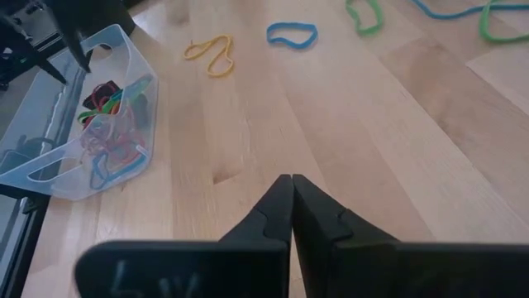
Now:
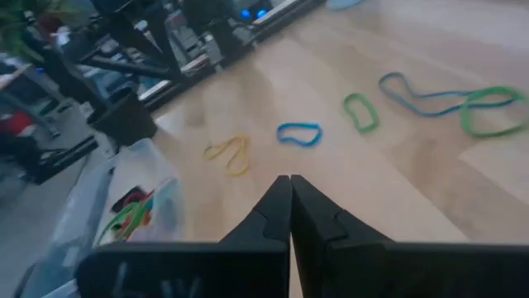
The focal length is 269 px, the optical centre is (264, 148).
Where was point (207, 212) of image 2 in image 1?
[184, 113]
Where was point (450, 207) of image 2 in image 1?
[444, 115]
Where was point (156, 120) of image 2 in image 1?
[134, 17]
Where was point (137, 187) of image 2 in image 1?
[110, 82]
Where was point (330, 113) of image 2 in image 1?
[329, 13]
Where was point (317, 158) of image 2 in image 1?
[309, 61]
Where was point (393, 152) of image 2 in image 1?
[394, 57]
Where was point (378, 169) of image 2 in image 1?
[373, 74]
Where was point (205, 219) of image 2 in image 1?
[182, 121]
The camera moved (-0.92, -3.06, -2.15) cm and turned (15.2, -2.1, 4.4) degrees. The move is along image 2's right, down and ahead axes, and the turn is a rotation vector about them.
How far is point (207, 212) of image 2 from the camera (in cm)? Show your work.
Match in image 1: (184, 113)
Lens distortion: small
With the camera's turn undone = (184, 113) rotated by (-15.2, 2.1, -4.4) degrees = (195, 191)
Parallax in y = 191 - 212 = -21 px
Pixels from centre = 191 - 148 = 43 px
Depth = (focal length · move down - pixels from centre · move ahead) / parallax = (269 · (-3.06) - 43 · (-2.15)) / (-21) = (-823.14 - (-92.45)) / (-21) = -730.69 / (-21) = 34.8 cm
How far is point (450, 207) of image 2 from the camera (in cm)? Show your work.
Match in image 1: (444, 115)
Lens distortion: small
With the camera's turn undone = (444, 115) rotated by (-15.2, 2.1, -4.4) degrees = (457, 172)
Parallax in y = 172 - 207 = -35 px
Pixels from centre = 172 - 148 = 24 px
Depth = (focal length · move down - pixels from centre · move ahead) / parallax = (269 · (-3.06) - 24 · (-2.15)) / (-35) = (-823.14 - (-51.6)) / (-35) = -771.54 / (-35) = 22.0 cm
